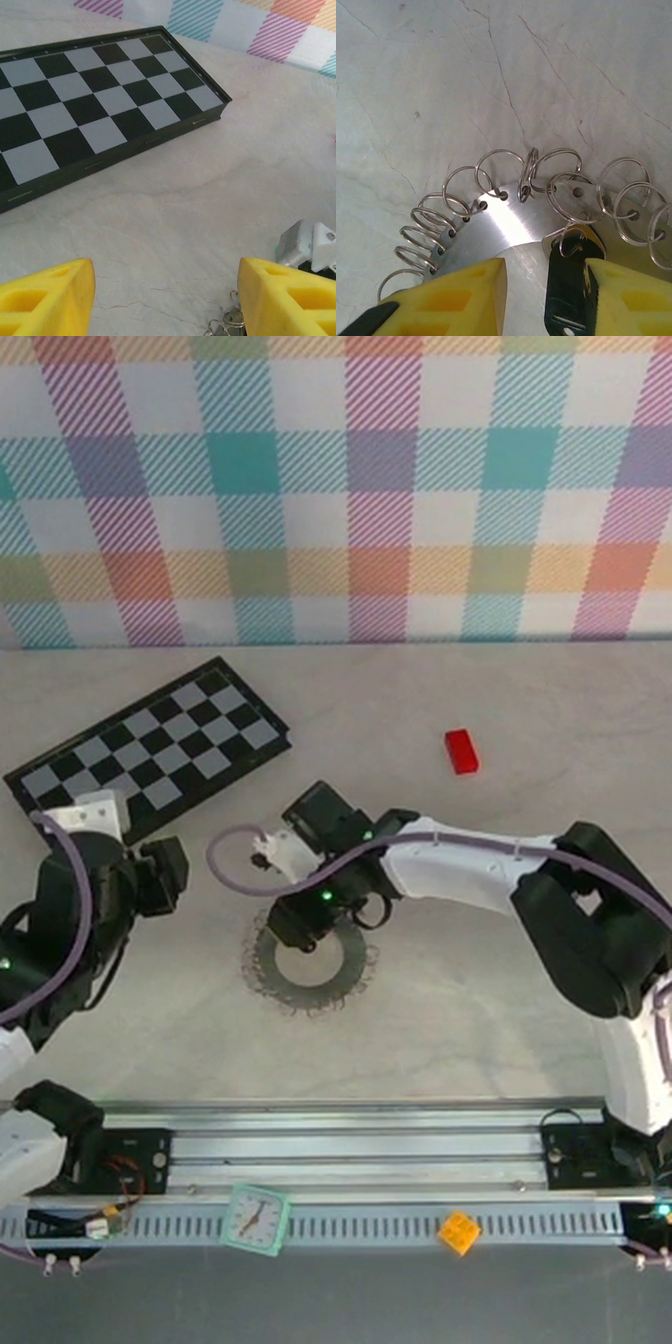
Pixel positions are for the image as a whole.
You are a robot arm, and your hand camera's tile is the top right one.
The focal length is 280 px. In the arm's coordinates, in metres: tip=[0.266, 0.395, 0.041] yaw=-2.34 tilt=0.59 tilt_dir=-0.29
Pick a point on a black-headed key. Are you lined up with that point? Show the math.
Black-headed key: pixel (565, 290)
Going straight down, the gripper lands at: (559, 256)
Error right in the picture ≈ 0.003 m
Error up in the picture ≈ -0.013 m
Picture right, in the arm's axes = (cos(yaw), sin(yaw)) = (cos(-2.34), sin(-2.34)) = (-0.696, -0.718)
Picture up, in the arm's axes = (-sin(yaw), cos(yaw)) = (0.718, -0.696)
Move = error right · picture right + error up · picture up = 0.003 · (-0.696, -0.718) + (-0.013) · (0.718, -0.696) = (-0.011, 0.007) m
Goal = tip + move = (0.266, 0.395) + (-0.011, 0.007) = (0.255, 0.402) m
Length of the move = √((-0.011)² + 0.007²) = 0.013 m
Lined up (within 0.02 m)? 0.013 < 0.02, so yes
